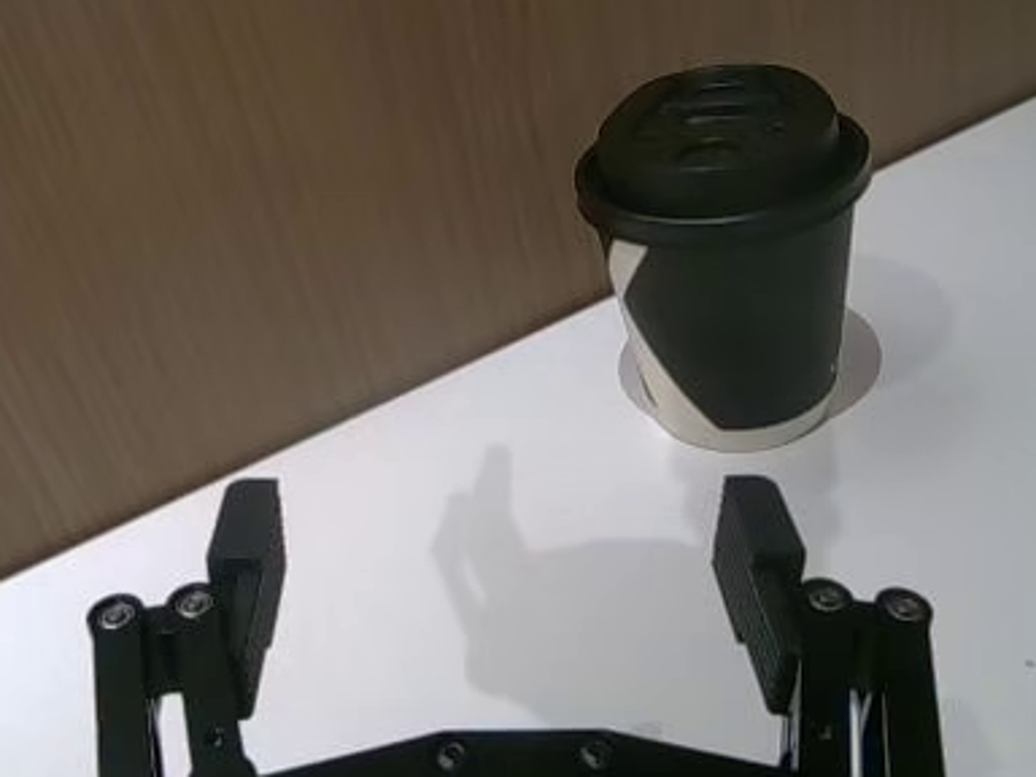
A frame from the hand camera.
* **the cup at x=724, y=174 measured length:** 12.5 cm
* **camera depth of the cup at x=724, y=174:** 29.5 cm
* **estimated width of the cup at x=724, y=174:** 7.5 cm
